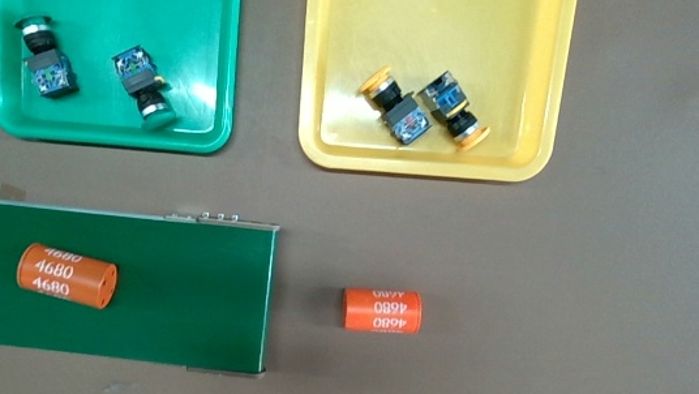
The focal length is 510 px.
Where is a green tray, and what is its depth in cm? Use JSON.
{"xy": [191, 33], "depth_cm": 53.2}
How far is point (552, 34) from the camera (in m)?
0.506
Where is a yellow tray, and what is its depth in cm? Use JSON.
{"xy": [451, 7], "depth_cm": 52.2}
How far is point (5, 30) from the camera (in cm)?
52.0
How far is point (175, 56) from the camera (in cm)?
53.7
